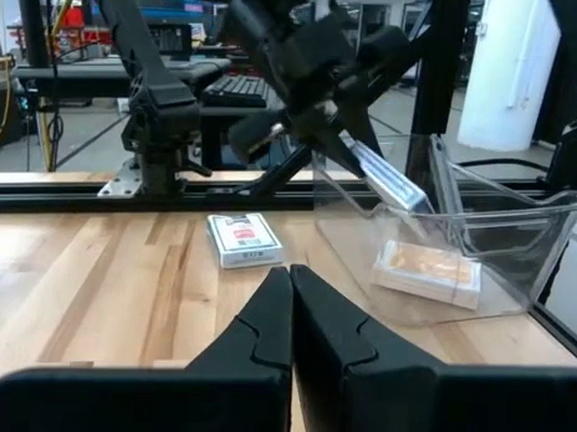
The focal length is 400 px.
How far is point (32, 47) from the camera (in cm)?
100.9
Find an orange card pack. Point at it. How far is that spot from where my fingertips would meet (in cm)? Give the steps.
Where the fingertips would meet: pixel (289, 282), depth ≈ 11.0 cm
Orange card pack: pixel (427, 270), depth ≈ 33.4 cm
Ahead = object depth − fingertip depth = 33.4 − 11.0 = 22.4 cm
Right of the fingertips ≈ 13.5 cm
Down from the fingertips ≈ 2.9 cm
Straight-line distance = √(ahead² + right² + down²) = √(22.4² + 13.5² + 2.9²) = 26.3 cm
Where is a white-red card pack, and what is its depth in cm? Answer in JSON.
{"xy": [243, 238], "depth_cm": 43.9}
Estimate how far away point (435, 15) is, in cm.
46.8
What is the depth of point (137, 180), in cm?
59.3
